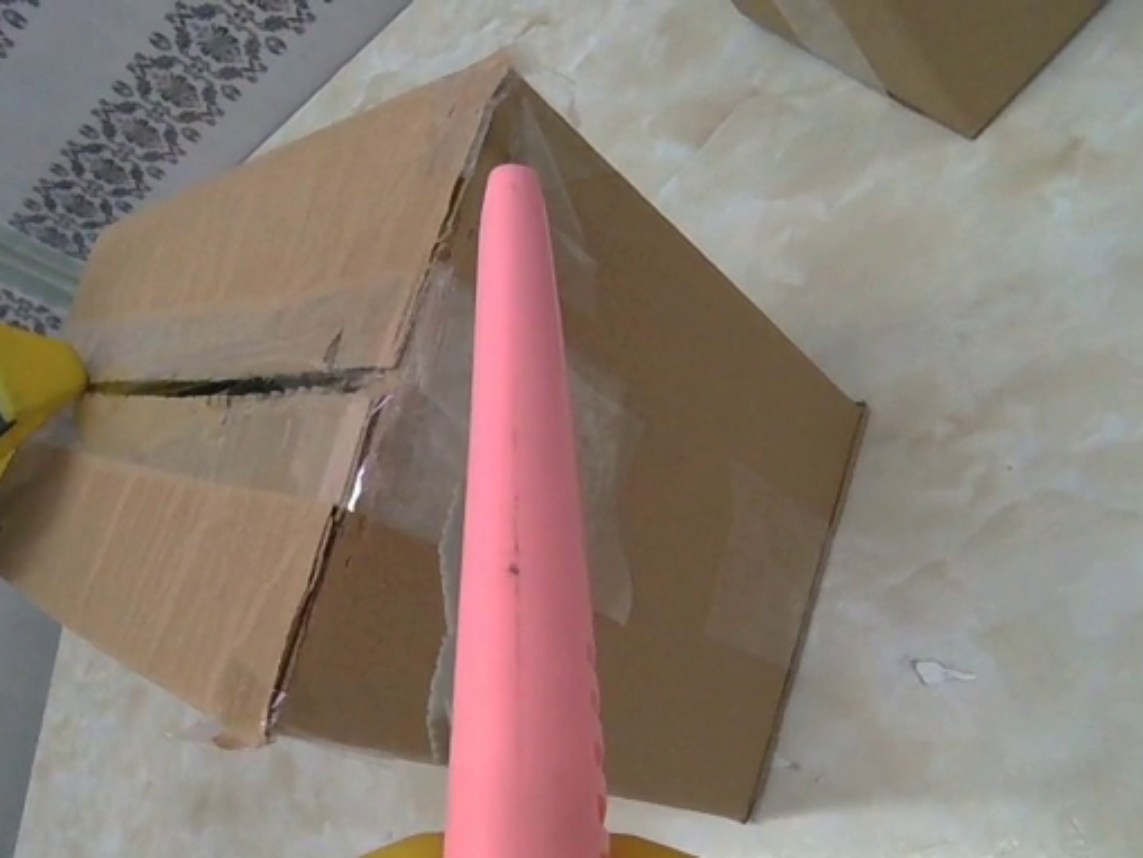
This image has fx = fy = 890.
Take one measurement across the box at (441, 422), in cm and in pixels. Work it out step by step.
True size ≈ 26.5 cm
Endpoints: (73, 319), (830, 532)
Size in the image = √((830 − 73)² + (532 − 319)²) = 786 px
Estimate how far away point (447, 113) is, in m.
0.169
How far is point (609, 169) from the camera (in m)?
0.180
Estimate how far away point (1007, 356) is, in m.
0.248
